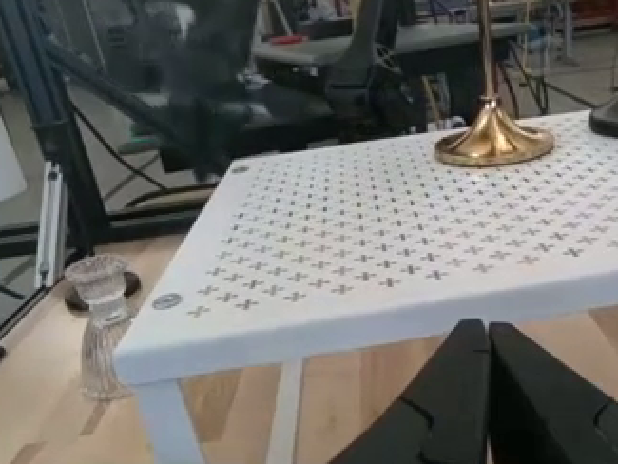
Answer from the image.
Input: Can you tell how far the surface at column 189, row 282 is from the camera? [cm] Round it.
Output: Roughly 24 cm
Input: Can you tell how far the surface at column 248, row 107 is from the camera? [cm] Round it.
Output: Roughly 64 cm
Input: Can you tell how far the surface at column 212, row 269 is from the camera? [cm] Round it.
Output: Roughly 25 cm
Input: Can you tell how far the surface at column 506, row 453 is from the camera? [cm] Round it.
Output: Roughly 8 cm
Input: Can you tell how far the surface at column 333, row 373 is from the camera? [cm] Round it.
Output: Roughly 43 cm
